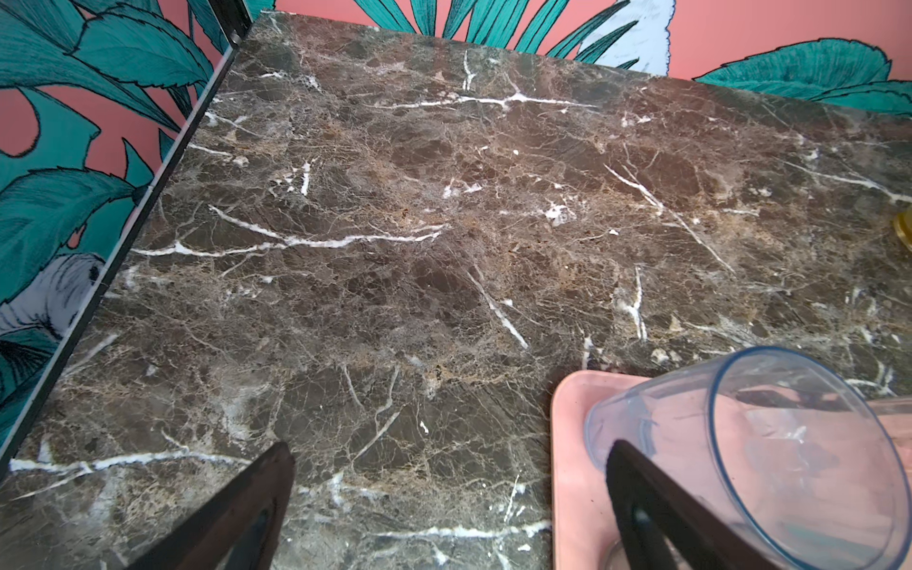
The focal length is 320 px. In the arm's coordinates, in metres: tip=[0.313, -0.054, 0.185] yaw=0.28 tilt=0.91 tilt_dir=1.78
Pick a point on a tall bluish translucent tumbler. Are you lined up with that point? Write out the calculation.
Tall bluish translucent tumbler: at (799, 426)
Where the gripper would land if lowered straight down: (422, 447)
Offset right in the picture ≈ 0.186 m
Offset up in the picture ≈ 0.009 m
Picture right, in the arm's axes = (cos(yaw), sin(yaw)) = (cos(0.28), sin(0.28)) = (0.961, 0.276)
Picture up, in the arm's axes = (-sin(yaw), cos(yaw)) = (-0.276, 0.961)
Move = offset right * picture right + offset up * picture up = 0.186 * (0.961, 0.276) + 0.009 * (-0.276, 0.961) = (0.176, 0.060) m
Goal = tip + move = (0.313, -0.054) + (0.176, 0.060) = (0.489, 0.006) m
Length of the move = sqrt(0.176^2 + 0.060^2) = 0.186 m
Lined up (within 0.02 m)? 0.186 >= 0.02, so no
